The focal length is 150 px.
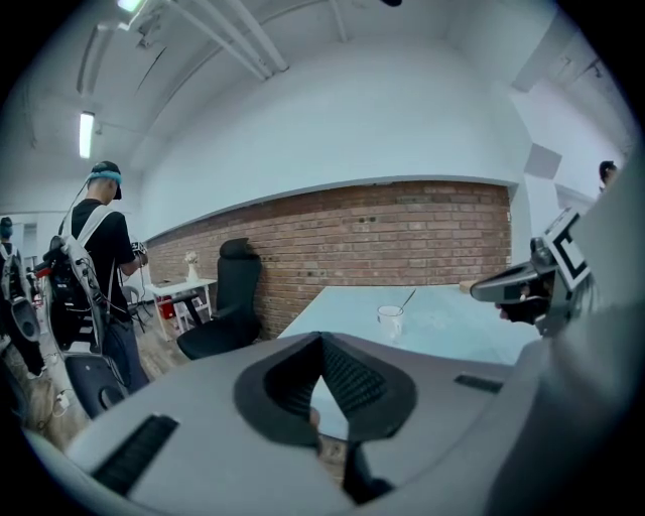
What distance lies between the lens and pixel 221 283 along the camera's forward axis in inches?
46.11

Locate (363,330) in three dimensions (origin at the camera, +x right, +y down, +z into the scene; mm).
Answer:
(139, 246, 483)

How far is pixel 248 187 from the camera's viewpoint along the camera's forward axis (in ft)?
3.40

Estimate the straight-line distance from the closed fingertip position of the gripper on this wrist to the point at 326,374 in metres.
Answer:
0.04

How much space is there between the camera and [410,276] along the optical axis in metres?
0.90

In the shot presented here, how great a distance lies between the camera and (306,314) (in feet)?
2.04

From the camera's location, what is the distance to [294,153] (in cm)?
90.1

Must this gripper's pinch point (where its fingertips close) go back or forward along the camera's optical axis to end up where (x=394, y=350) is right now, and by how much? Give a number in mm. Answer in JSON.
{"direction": "back", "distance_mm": 34}

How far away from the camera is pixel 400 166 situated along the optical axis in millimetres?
728

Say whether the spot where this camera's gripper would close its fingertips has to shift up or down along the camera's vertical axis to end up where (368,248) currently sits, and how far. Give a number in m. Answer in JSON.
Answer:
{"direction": "up", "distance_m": 0.117}

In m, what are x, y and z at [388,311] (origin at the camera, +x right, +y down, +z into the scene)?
(0.192, 0.157, 0.409)

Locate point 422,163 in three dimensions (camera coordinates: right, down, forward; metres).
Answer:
(0.567, -0.536, 0.688)

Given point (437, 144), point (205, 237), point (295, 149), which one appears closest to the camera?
point (437, 144)

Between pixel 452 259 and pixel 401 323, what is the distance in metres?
0.74

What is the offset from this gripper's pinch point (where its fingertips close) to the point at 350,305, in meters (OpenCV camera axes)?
(0.123, 0.172, 0.583)

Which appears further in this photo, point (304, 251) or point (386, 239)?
point (304, 251)

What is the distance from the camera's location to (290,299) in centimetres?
116.3

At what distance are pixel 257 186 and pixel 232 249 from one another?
1.759 ft

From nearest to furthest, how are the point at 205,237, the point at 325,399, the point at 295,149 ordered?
the point at 325,399 < the point at 295,149 < the point at 205,237

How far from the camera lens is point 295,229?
43.22 inches

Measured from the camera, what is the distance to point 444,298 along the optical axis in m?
0.63

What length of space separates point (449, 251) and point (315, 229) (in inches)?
35.79

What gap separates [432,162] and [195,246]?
234.9cm

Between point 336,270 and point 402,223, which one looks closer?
point 402,223

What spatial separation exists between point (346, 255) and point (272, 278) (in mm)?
622

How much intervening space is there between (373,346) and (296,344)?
0.05 m

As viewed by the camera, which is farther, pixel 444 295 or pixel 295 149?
pixel 295 149
